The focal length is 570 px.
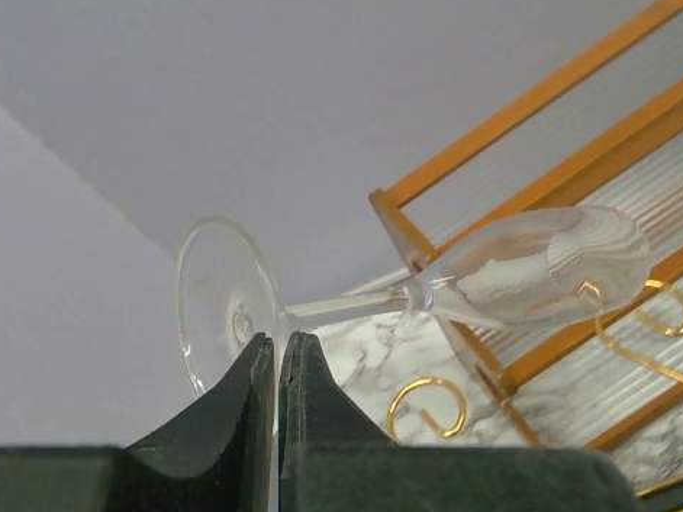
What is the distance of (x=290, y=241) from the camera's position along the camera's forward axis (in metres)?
0.757

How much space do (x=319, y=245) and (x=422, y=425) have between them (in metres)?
0.269

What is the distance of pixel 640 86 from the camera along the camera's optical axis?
489mm

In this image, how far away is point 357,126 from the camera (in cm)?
64.9

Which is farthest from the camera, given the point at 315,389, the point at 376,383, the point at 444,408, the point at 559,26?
the point at 376,383

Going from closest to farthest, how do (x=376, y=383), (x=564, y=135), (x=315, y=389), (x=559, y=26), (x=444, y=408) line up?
(x=315, y=389), (x=564, y=135), (x=559, y=26), (x=444, y=408), (x=376, y=383)

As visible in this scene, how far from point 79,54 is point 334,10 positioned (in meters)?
0.245

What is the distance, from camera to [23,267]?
479 millimetres

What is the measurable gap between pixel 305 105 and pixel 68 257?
0.950 feet

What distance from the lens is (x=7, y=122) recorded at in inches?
21.36

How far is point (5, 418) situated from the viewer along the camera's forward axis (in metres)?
0.396

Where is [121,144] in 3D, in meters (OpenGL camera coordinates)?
(-0.238, 0.120, -0.604)

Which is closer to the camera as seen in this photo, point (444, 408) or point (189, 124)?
point (189, 124)

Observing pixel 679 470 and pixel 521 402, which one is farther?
pixel 521 402

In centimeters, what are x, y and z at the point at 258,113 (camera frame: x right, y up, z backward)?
(-8.9, 15.2, -61.3)

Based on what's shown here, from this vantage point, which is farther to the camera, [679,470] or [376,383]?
[376,383]

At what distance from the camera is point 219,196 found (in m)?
0.682

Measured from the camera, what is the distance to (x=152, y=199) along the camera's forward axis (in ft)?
2.174

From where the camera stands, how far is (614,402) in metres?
0.595

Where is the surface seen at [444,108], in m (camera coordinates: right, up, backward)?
(0.114, 0.165, -0.648)

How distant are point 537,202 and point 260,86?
1.026 ft

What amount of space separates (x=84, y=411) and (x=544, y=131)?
457 millimetres

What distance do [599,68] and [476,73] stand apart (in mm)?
161
